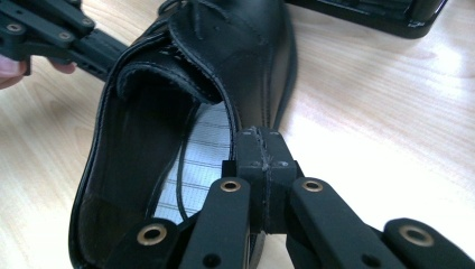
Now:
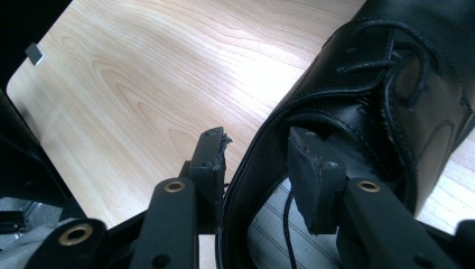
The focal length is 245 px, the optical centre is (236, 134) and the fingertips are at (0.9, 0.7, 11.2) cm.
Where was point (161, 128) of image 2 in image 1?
[68, 126]
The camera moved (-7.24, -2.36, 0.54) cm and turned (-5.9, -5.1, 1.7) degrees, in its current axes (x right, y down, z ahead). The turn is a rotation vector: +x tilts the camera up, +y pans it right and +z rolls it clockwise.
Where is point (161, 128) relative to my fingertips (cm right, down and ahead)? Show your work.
In image 1: (68, 126)
Lens distortion: small
Corrected for the turn = (68, 126) rotated by (5.9, 5.1, -1.7) degrees = (97, 106)
Disparity in x = 97 - 161 = -64 px
Pixels from centre = 97 - 236 = -139 px
Depth = (focal length * move right - pixels from centre * move ahead) / disparity = (245 * (-7.24) - (-139) * 0.54) / (-64) = (-1773.8 - (-75.06)) / (-64) = -1698.74 / (-64) = 26.5 cm
Right of the camera = (x - centre x) * depth / focal length = (161 - 236) * 26.5 / 245 = -8.1 cm
Down from the camera = (y - centre y) * depth / focal length = (128 - 134) * 26.5 / 245 = -0.6 cm
Offset = (right, down, depth) - fingertips = (-8.1, -0.6, 26.5) - (0.9, 0.7, 11.2) = (-9.0, -1.3, 15.3) cm
Would the fingertips close on that exact spot? no
